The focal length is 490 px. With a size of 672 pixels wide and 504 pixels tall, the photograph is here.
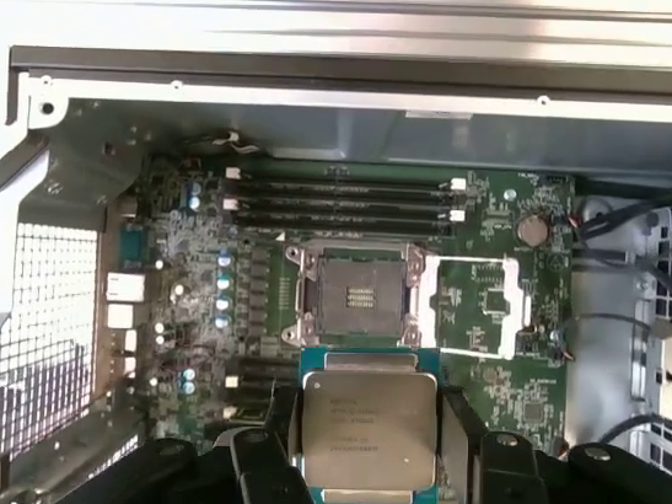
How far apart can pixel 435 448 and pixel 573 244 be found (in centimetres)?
23.4

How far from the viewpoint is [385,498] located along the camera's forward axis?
0.16 m

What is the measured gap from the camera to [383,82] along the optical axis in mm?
185

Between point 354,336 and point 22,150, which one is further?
point 354,336

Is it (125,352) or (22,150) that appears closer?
(22,150)

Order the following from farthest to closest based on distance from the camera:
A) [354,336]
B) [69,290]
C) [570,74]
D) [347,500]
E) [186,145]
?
[354,336]
[186,145]
[69,290]
[570,74]
[347,500]

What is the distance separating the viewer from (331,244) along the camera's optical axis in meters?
0.33

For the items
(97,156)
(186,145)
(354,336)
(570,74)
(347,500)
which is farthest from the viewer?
(354,336)

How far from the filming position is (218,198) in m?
0.33

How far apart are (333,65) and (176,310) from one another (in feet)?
0.70

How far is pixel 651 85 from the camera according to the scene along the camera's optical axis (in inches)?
7.18

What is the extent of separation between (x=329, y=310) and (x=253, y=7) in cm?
19.8

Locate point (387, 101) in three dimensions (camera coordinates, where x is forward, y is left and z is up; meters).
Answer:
(0.184, -0.019, 0.057)

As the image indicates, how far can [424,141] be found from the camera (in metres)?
0.28

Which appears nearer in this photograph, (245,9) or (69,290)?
(245,9)

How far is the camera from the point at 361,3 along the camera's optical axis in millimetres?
185

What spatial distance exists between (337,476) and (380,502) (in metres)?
0.02

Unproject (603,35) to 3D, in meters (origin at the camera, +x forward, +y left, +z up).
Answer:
(0.185, -0.102, 0.083)

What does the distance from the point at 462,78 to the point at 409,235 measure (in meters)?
0.16

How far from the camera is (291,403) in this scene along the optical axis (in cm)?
14.1

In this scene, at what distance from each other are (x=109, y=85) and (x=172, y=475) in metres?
0.15

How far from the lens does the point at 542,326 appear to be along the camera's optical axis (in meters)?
0.32

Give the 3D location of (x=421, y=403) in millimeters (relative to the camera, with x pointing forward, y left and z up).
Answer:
(155, -27, -48)
